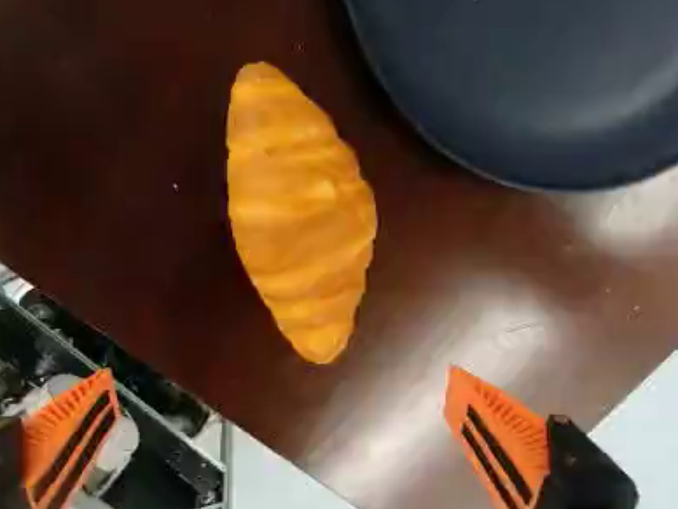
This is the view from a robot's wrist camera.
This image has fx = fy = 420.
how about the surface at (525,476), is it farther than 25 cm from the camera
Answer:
no
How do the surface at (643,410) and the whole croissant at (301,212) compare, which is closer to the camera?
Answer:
Should be the whole croissant at (301,212).
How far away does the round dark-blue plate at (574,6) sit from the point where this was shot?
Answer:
23.9 cm.
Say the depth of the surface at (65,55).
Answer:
The depth is 18.7 cm.
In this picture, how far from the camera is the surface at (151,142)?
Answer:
Approximately 20.2 cm.
